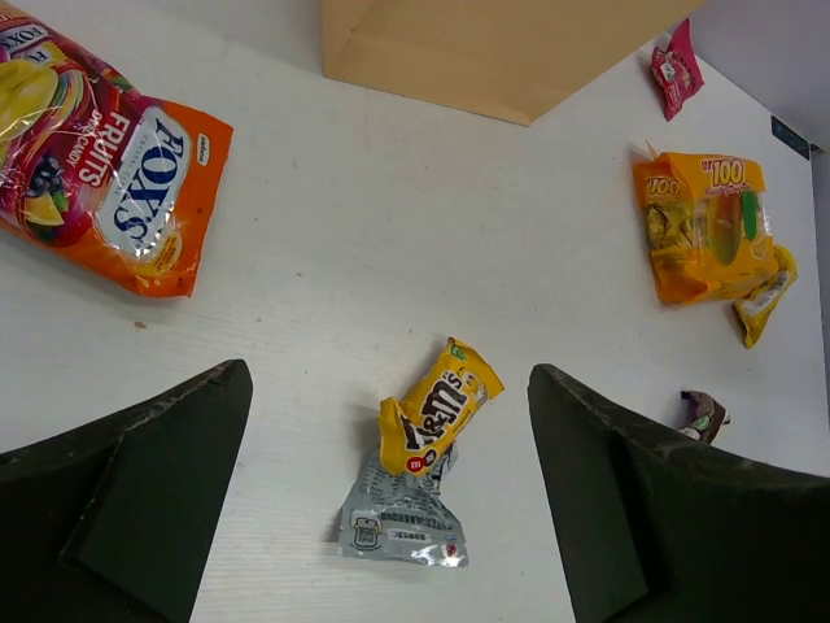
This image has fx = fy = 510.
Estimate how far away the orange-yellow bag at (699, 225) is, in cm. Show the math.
Physical span ≈ 13.0 cm
Edges: (648, 234), (764, 215)
Span in the image = √((764 - 648)² + (234 - 215)²) = 118 px
Depth = focal length × physical span / span in the image = 510 × 13.0 / 118 = 56.2 cm
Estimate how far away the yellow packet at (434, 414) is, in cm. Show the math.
Physical span ≈ 4.8 cm
Edges: (409, 390), (456, 435)
Span in the image = √((456 - 409)² + (435 - 390)²) = 65 px
Depth = focal length × physical span / span in the image = 510 × 4.8 / 65 = 37.7 cm
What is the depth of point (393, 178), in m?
0.406
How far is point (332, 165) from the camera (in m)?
0.382
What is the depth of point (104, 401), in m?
0.289
